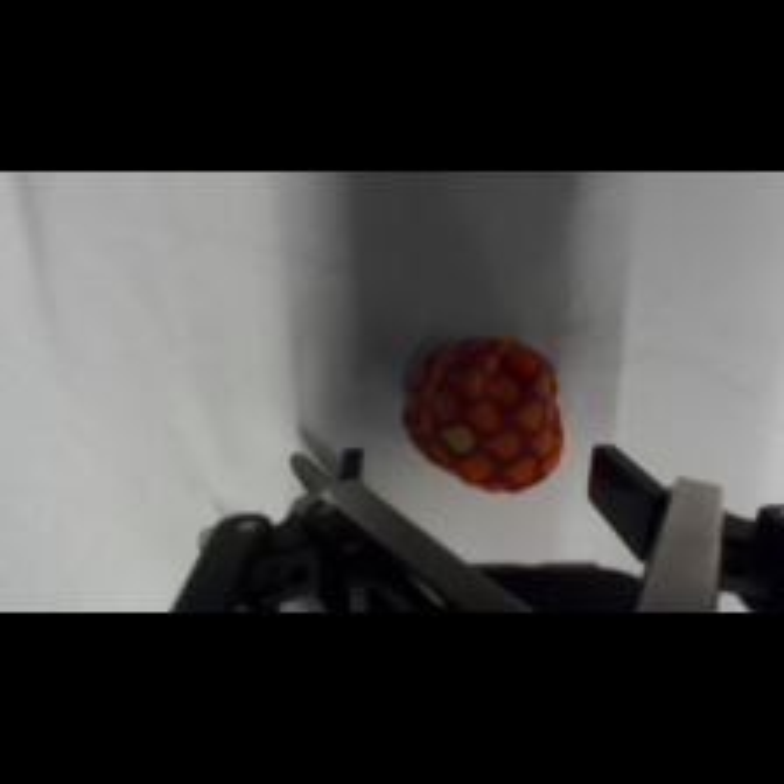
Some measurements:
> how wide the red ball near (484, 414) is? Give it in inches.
Something like 2.4 in.
